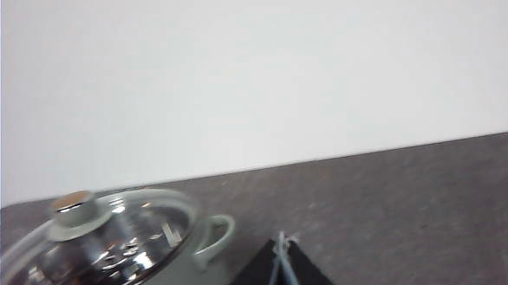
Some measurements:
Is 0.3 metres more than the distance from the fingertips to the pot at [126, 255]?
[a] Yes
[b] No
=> b
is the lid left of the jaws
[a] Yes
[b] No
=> a
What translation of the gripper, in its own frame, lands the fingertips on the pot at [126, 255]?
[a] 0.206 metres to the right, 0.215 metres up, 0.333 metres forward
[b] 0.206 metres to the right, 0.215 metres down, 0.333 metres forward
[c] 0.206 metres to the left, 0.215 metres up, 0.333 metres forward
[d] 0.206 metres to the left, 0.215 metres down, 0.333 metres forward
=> d
